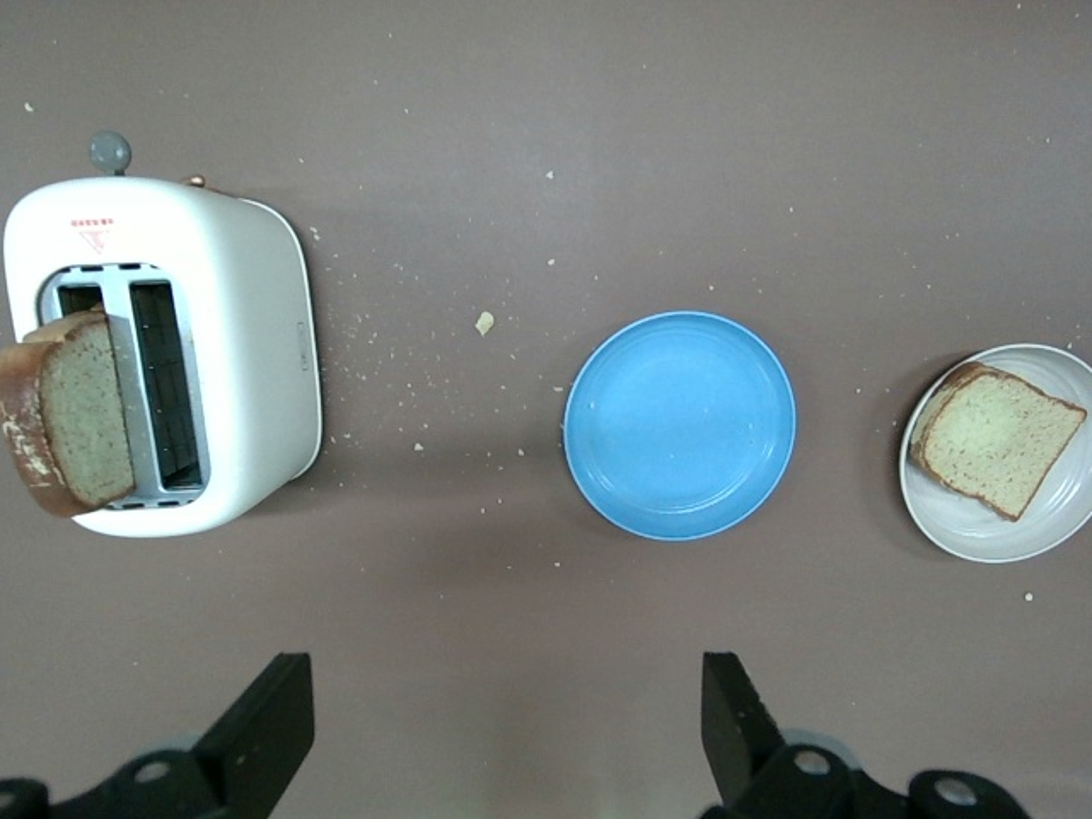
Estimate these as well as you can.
To hold on to the toaster with a single half-width crop, which side should I cut away, right or left? right
If you covered the left half of this photo with your hand, would most of the toaster still be visible? no
